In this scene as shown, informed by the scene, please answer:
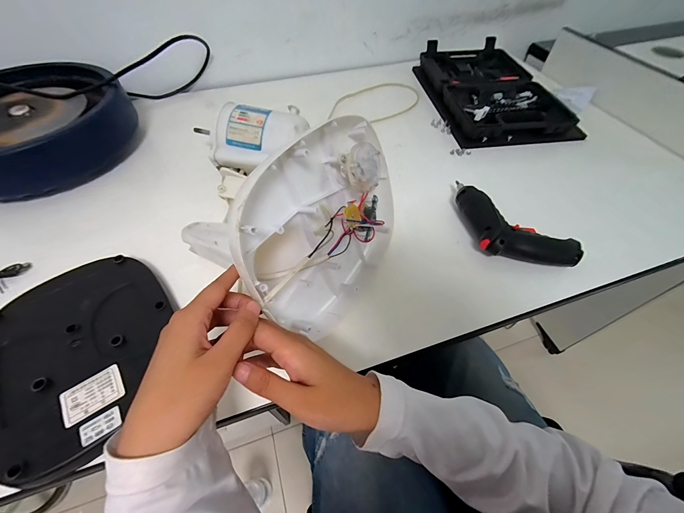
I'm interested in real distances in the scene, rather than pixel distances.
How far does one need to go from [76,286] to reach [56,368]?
0.10m

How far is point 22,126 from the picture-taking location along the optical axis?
455 mm

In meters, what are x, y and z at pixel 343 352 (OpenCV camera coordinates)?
(0.001, 0.105, 0.325)

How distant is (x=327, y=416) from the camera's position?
0.21 metres

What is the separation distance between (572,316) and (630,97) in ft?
2.10

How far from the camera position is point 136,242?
0.43m

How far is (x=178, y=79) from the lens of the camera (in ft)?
2.17

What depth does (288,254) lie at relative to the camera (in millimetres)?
326

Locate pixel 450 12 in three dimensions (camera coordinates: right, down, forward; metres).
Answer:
(0.274, -0.614, 0.751)

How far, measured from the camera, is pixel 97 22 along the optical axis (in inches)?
42.78

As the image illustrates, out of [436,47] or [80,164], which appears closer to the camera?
[80,164]

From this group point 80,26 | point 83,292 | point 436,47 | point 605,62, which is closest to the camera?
point 83,292

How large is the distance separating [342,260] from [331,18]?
0.64 metres

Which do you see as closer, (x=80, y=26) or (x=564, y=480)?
(x=564, y=480)

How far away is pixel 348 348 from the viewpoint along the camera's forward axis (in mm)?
331

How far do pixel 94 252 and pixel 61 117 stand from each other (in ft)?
0.77

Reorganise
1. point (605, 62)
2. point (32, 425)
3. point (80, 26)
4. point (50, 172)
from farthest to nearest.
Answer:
point (80, 26)
point (605, 62)
point (50, 172)
point (32, 425)

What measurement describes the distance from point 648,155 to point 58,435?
956 mm

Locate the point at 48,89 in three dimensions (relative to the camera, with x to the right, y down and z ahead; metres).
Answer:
(-0.515, -0.292, 0.524)

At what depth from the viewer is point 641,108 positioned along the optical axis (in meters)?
0.57

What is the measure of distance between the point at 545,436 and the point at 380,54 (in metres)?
0.82

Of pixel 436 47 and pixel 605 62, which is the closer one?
pixel 605 62

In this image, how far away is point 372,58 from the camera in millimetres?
749
